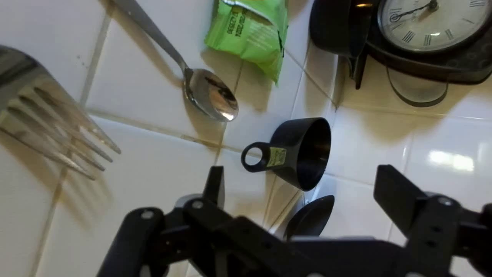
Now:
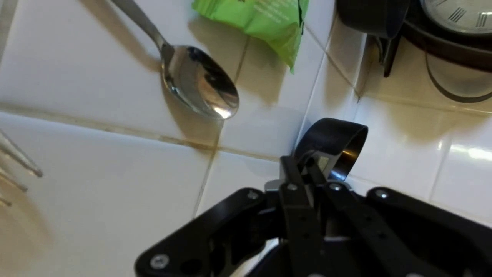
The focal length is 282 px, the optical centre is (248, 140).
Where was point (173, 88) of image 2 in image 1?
[193, 99]
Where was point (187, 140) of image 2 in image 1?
[200, 139]
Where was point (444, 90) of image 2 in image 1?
[403, 97]
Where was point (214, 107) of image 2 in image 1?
[222, 112]
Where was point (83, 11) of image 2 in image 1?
[137, 49]
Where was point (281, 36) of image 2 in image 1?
[267, 59]
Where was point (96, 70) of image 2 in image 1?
[143, 87]
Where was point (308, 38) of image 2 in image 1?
[289, 59]
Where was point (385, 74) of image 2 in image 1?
[356, 87]
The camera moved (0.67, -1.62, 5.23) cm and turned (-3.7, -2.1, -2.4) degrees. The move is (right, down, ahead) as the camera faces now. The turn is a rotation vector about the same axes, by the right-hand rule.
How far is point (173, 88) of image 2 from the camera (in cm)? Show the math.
Same point in image 1: (193, 99)
Lens distortion: small
Without the rotation = (193, 99) rotated by (3.7, 2.1, 2.4) degrees = (205, 78)
Shift in x = 205 − 173 = 32 px
Pixels from centre = 205 − 248 = -43 px
Depth = (focal length × move right − pixels from centre × move ahead) / shift = (282 × 0.67 − (-43) × 5.23) / 32 = (188.94 − (-224.89)) / 32 = 413.83 / 32 = 12.9 cm
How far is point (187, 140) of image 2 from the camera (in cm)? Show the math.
Same point in image 1: (200, 139)
Lens distortion: small
Without the rotation = (200, 139) rotated by (3.7, 2.1, 2.4) degrees = (211, 119)
Shift in x = 211 − 187 = 24 px
Pixels from centre = 211 − 248 = -37 px
Depth = (focal length × move right − pixels from centre × move ahead) / shift = (282 × 0.67 − (-37) × 5.23) / 24 = (188.94 − (-193.51)) / 24 = 382.45 / 24 = 15.9 cm
